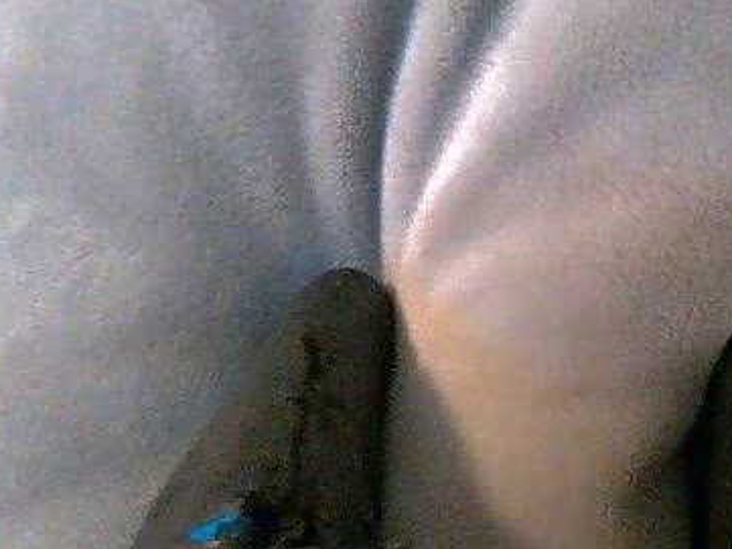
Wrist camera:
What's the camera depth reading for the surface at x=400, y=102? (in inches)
approx. 3.5 in
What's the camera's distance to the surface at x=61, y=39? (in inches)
approx. 4.0 in
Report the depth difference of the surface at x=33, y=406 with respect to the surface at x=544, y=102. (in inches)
approx. 0.9 in
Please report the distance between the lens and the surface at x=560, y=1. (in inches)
approx. 3.0 in
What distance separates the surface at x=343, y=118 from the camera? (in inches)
approx. 3.7 in
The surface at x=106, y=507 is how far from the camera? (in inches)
approx. 3.8 in
